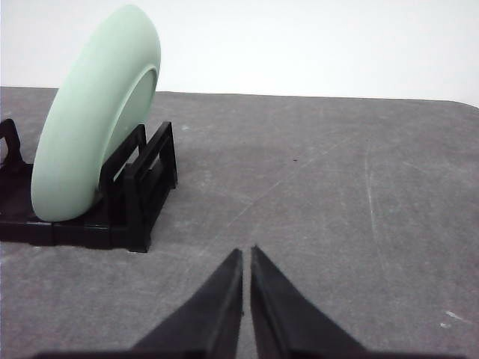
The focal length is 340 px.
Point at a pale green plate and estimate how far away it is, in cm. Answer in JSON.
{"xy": [103, 97], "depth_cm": 22.7}
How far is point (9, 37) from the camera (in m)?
0.656
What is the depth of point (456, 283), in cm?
27.9
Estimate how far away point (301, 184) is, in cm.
40.6
